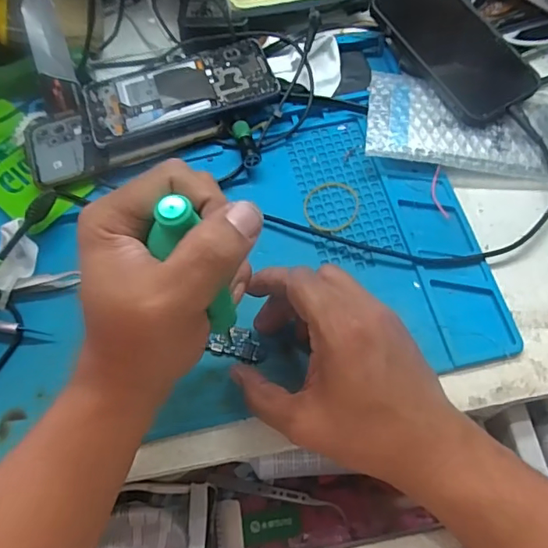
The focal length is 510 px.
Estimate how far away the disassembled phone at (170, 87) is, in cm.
43.2
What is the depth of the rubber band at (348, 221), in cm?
40.2
